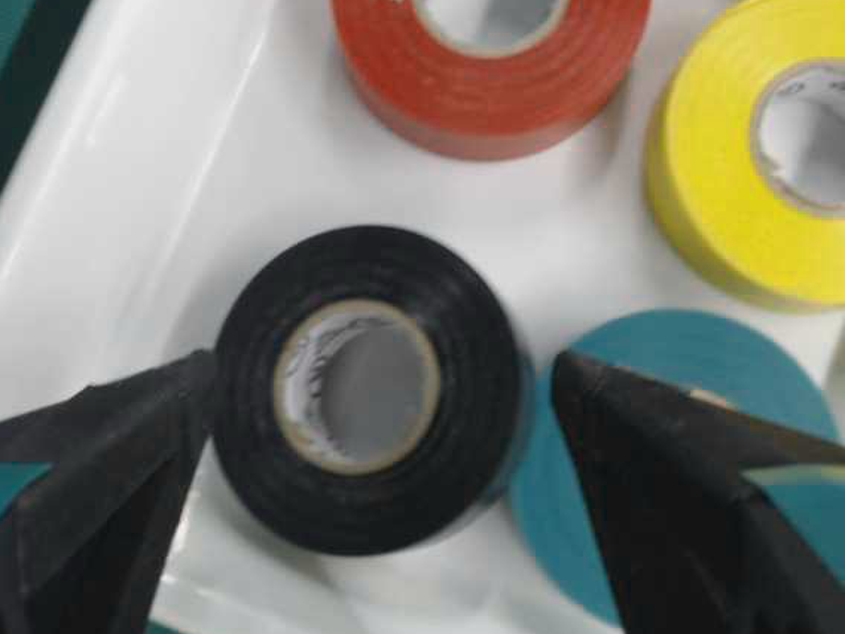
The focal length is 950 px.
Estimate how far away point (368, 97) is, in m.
0.223
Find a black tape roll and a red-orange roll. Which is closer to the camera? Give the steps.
Black tape roll: at (393, 506), depth: about 18.6 cm
Red-orange roll: at (455, 100), depth: about 21.3 cm
Comparison: 18.6 < 21.3
Closer to the camera: black tape roll
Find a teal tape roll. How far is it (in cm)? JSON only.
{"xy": [685, 348], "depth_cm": 20.2}
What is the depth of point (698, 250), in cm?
21.2
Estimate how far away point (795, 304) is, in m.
0.211
